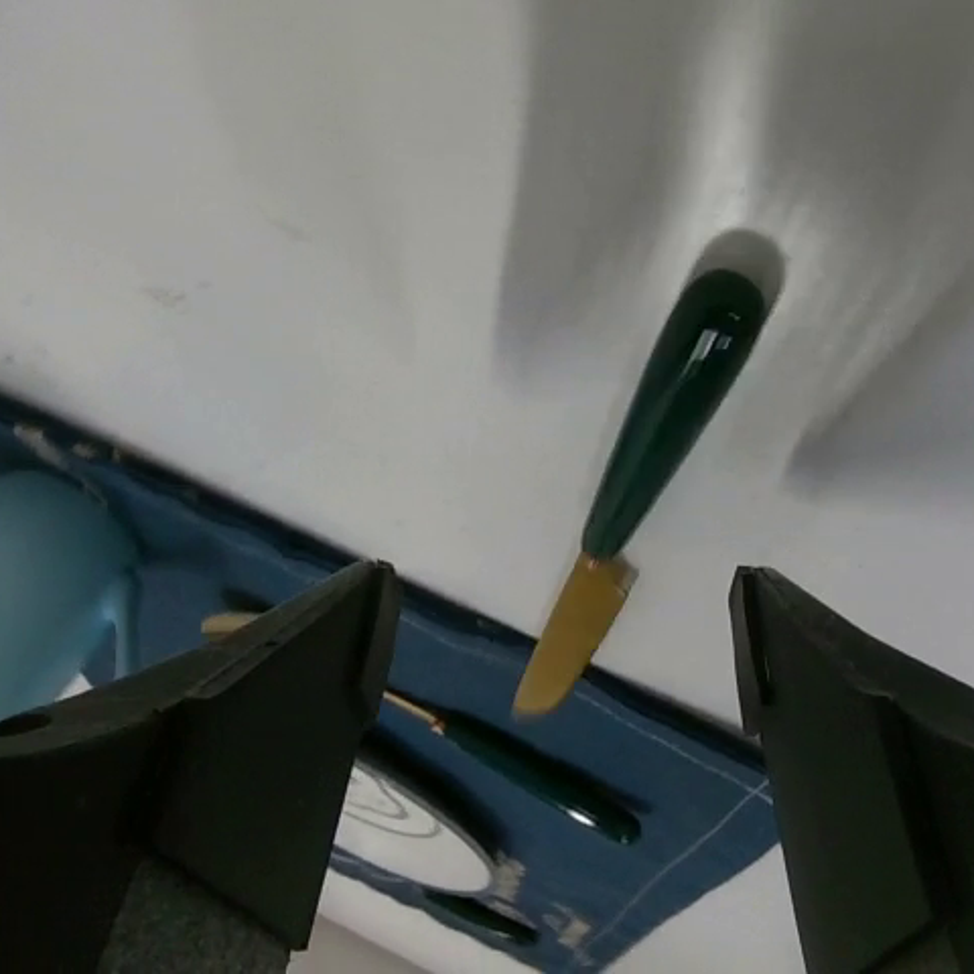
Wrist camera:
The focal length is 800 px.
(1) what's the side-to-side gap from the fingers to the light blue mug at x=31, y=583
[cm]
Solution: left by 18.9 cm
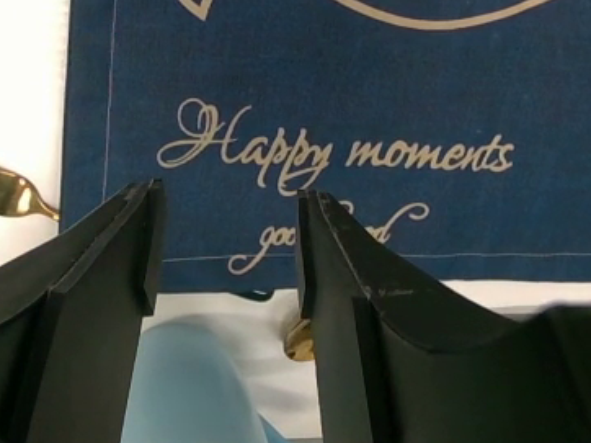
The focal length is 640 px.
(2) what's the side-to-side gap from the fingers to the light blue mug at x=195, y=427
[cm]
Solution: left by 1.8 cm
